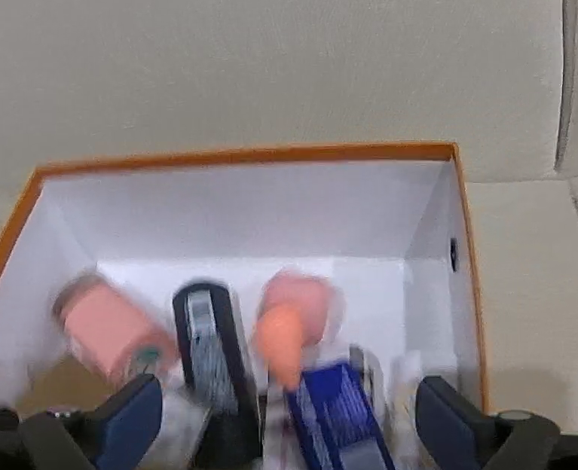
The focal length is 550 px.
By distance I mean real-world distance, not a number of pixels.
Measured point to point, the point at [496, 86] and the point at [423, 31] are 7.8 cm apart.
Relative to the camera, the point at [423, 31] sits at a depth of 43.7 cm.
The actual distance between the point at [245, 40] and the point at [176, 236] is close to 18.3 cm.
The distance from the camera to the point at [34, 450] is 7.8 cm.
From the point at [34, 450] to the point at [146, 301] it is 35.1 cm.
